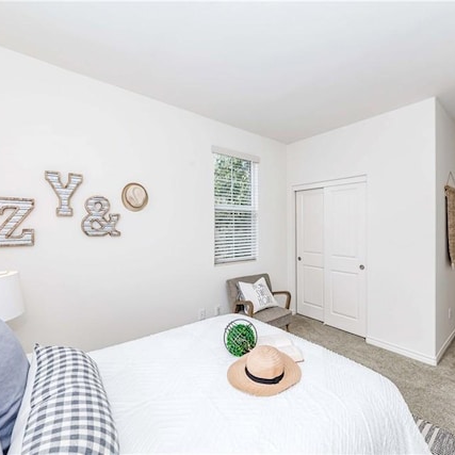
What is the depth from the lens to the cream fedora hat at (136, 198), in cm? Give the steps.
Edge pixels: (134, 182), (134, 212)
Real size parallel to the image plane ≈ 29.6 cm
Apparent size = 212 − 182 = 30 px
Focal length ≈ 270 px
Depth = focal length × real size / apparent size = 270 × 29.6 / 30 = 266.4 cm
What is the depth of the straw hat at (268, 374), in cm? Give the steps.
Edge pixels: (227, 371), (301, 371)
Real size parallel to the image plane ≈ 37.3 cm
Apparent size = 301 − 227 = 74 px
Depth = focal length × real size / apparent size = 270 × 37.3 / 74 = 136.1 cm
